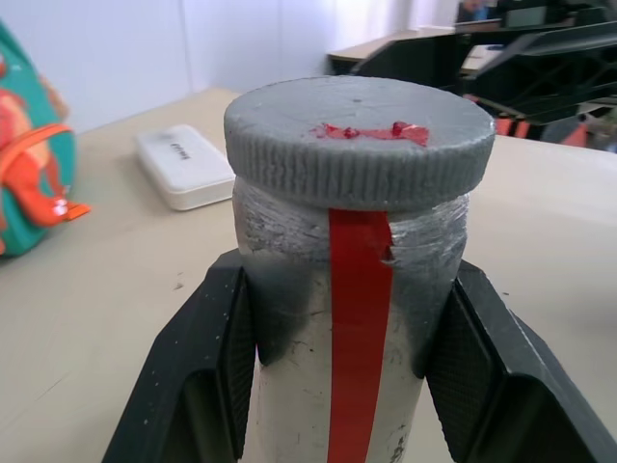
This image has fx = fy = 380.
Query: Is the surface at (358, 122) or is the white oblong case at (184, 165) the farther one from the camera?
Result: The white oblong case at (184, 165)
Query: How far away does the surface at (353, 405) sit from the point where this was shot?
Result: 3.0 in
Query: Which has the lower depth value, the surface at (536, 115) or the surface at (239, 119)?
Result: The surface at (239, 119)
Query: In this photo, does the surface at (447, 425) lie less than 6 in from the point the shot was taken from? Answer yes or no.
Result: Yes
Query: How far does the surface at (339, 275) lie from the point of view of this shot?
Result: 2.4 in
